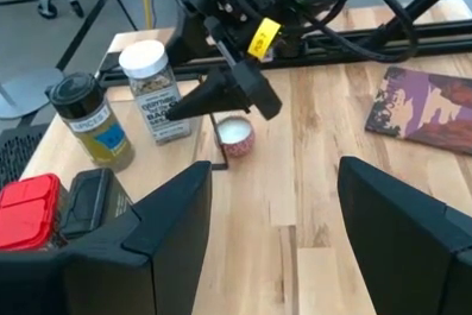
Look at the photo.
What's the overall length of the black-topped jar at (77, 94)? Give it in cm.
close to 11.1cm
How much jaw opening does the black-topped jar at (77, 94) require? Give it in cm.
That'd be about 4.2cm.
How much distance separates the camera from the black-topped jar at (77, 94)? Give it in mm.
345mm.
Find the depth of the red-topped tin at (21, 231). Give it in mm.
Estimated at 277mm.
